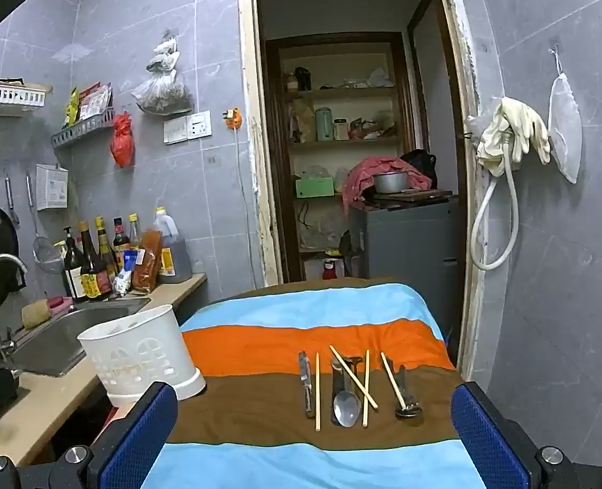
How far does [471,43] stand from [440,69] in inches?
27.51

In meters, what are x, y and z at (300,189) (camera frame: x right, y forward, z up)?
(-0.005, 2.162, 0.373)

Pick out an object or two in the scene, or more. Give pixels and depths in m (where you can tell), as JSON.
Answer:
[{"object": "knife", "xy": [306, 385], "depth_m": 0.416}, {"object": "doorway", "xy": [356, 159]}, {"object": "spoon", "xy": [346, 401], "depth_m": 0.370}, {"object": "fork", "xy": [407, 396], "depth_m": 0.343}]

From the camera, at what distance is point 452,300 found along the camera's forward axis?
142.4cm

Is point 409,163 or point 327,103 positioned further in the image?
point 327,103

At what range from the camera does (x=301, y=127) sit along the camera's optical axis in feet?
7.174

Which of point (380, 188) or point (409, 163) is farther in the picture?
point (409, 163)

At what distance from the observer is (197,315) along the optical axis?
0.699 m

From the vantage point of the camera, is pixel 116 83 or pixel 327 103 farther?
pixel 327 103

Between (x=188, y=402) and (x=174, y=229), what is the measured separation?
694 millimetres

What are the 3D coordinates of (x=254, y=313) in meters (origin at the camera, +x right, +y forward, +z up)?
(-0.097, 0.662, -0.143)

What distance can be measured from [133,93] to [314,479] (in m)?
1.115

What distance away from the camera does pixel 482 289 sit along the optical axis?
1006mm

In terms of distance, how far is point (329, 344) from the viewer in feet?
1.762

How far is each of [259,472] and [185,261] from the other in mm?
852

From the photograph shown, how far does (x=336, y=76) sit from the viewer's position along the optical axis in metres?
2.160

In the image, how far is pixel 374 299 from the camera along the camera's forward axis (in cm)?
67.2

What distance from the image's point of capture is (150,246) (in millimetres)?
962
